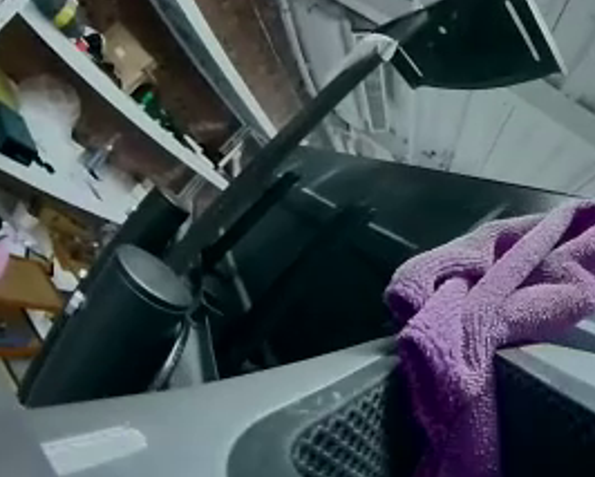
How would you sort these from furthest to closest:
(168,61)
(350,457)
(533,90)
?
(168,61)
(533,90)
(350,457)

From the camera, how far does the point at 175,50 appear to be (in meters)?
1.98

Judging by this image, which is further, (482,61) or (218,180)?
(218,180)

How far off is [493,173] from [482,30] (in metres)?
2.82

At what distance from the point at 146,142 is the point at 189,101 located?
385mm

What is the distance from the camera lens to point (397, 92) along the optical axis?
2.65 meters

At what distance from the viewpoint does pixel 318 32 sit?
215.7cm

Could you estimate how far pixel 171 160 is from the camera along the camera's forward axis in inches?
104.69

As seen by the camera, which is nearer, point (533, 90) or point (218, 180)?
point (533, 90)

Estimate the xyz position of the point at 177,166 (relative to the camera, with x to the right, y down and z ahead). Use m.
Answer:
(-0.932, -0.510, 2.757)

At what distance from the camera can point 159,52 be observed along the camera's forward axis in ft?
6.28

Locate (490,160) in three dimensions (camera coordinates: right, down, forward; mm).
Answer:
(1547, -619, 2422)

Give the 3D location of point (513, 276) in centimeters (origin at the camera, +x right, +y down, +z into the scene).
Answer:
(6.4, 1.5, 9.1)

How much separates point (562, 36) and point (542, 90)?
0.34m

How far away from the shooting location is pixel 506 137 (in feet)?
6.58

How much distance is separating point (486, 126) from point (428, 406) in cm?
251.7

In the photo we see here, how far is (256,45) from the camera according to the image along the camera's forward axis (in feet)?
7.83

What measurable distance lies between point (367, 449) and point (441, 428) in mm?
21

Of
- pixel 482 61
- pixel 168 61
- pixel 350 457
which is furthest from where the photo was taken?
pixel 168 61

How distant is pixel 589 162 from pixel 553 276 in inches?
88.26

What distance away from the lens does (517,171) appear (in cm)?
225.1

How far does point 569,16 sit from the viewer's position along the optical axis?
0.90 m

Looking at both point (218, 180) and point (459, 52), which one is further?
point (218, 180)
